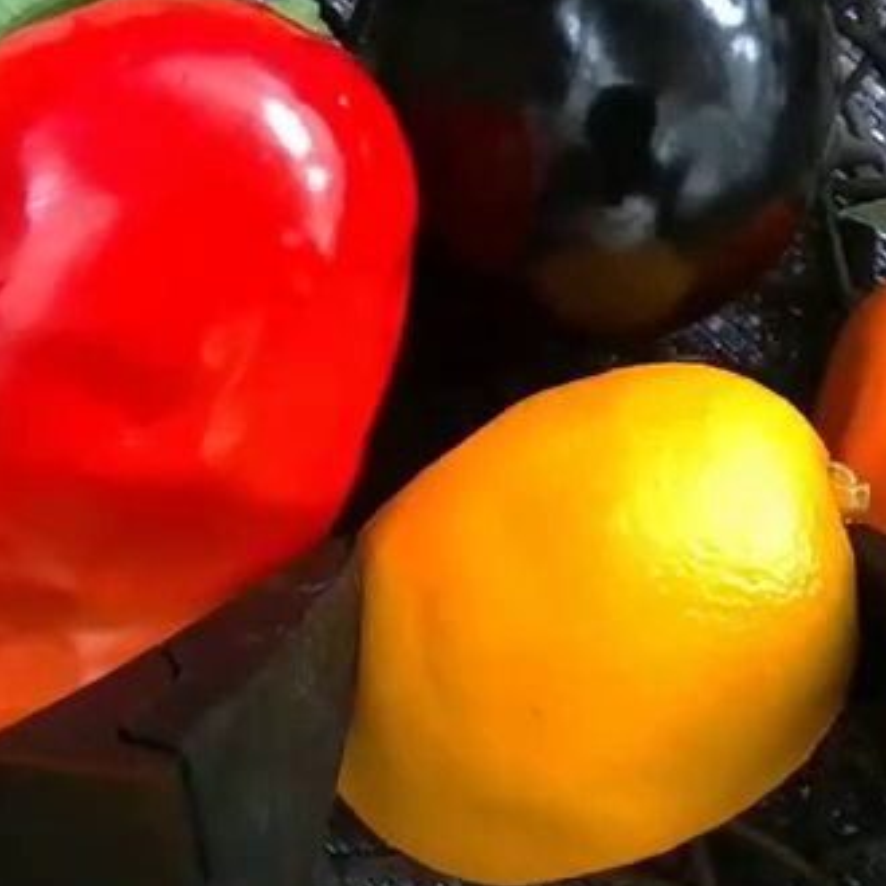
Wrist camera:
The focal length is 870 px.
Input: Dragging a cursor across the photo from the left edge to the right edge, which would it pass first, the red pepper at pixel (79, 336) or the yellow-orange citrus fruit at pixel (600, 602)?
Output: the red pepper
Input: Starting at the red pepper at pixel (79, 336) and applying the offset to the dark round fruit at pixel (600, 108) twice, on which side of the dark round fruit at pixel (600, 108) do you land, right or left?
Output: right
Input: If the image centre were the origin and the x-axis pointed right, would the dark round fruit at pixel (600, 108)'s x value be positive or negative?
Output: positive
